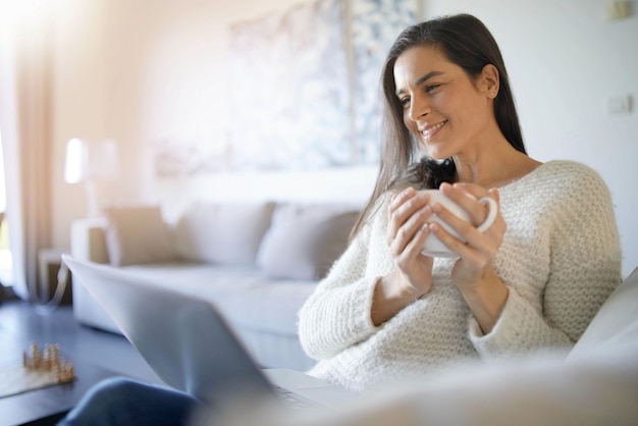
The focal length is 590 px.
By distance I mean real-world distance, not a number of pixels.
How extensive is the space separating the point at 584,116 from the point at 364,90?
125 cm

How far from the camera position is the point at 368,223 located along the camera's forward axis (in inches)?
49.8

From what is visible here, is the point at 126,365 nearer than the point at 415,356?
No

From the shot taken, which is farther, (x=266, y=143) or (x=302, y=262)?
(x=266, y=143)

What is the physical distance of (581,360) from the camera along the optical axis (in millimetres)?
457

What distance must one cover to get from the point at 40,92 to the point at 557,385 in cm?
499

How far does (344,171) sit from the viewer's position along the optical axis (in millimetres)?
3445

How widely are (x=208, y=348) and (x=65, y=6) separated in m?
5.06

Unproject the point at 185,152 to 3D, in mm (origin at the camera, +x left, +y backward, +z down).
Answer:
(1003, -4418, -457)

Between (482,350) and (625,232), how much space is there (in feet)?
5.14

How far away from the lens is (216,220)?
3.60 m

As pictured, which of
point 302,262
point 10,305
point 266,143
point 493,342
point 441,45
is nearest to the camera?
point 493,342

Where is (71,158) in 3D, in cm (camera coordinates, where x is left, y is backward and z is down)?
(180, -427, -40)

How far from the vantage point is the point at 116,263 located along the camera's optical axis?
354cm

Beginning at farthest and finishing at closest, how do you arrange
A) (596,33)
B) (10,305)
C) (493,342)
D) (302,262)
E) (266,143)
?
1. (10,305)
2. (266,143)
3. (302,262)
4. (596,33)
5. (493,342)

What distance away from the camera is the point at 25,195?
461 centimetres

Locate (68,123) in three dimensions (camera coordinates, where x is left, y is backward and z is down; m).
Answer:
(2.08, -4.87, -0.74)

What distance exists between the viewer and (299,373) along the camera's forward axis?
1123 millimetres

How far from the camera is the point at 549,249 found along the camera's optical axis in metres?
1.04

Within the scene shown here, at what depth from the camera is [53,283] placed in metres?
4.42

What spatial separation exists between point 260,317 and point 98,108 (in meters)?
3.27

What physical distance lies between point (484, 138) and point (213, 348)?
2.64 feet

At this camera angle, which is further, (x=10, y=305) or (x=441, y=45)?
(x=10, y=305)
